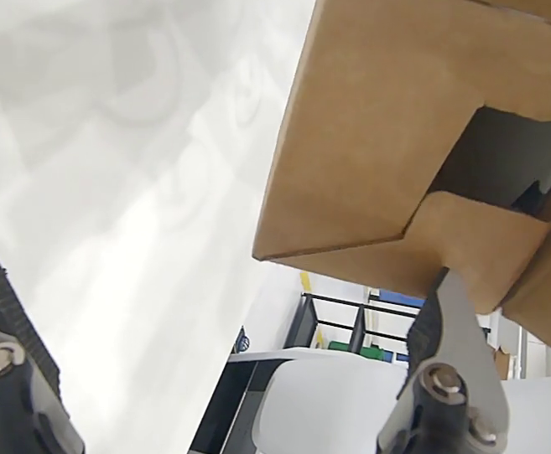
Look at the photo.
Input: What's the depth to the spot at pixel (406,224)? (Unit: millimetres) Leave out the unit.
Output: 117
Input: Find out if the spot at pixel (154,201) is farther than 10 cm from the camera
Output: Yes.
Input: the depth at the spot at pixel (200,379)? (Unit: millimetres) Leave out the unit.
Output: 357
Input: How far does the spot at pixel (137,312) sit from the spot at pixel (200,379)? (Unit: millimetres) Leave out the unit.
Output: 137
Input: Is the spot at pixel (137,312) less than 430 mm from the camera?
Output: Yes.
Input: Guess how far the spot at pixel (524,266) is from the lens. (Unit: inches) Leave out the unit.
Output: 4.9
